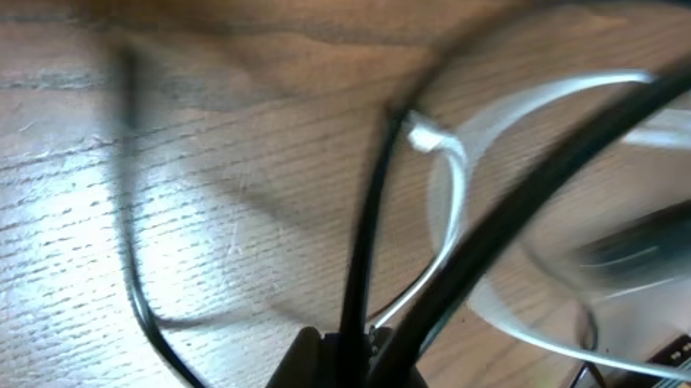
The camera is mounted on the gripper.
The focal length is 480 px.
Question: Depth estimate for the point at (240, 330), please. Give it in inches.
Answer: 7.2 inches

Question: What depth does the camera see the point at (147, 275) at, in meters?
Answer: 0.152 meters

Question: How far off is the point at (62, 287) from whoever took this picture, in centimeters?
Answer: 13.9 centimeters

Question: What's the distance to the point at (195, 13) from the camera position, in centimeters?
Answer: 12.4 centimeters

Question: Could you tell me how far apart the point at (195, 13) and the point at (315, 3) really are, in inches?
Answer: 1.4 inches

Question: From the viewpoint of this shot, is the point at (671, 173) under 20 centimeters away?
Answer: No

